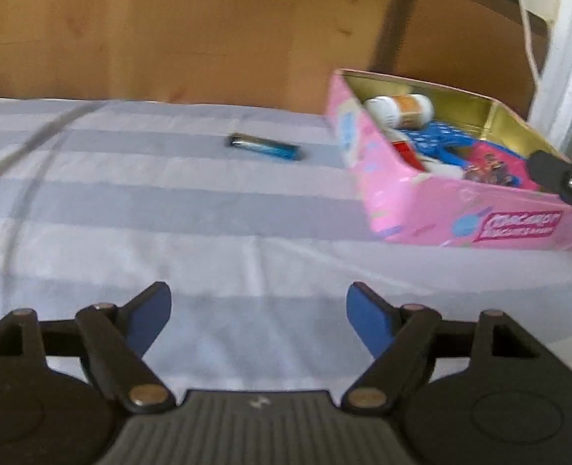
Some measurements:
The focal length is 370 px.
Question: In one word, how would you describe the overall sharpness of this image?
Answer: Soft

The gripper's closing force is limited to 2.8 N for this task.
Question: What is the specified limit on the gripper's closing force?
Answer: The closing force is limited to 2.8 N.

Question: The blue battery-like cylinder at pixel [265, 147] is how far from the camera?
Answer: 372 millimeters

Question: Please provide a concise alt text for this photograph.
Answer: A pink box filled with assorted items and a small dark and blue cylinder rest on a striped grey cloth in front of a black gripper.

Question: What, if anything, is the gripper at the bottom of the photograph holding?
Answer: The gripper is not holding anything.

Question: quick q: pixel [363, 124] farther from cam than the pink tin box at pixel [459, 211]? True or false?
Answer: true

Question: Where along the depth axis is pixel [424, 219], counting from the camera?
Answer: 277 millimeters

